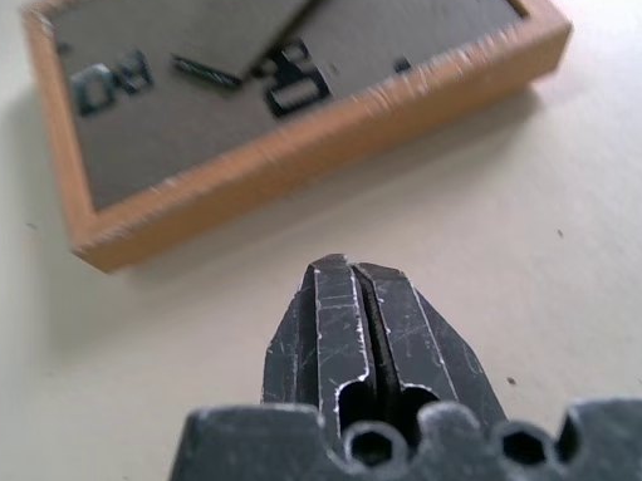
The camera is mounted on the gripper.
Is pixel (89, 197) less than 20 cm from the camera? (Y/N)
Y.
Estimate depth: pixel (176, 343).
15.8 cm.
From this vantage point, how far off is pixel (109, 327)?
16.5 cm.
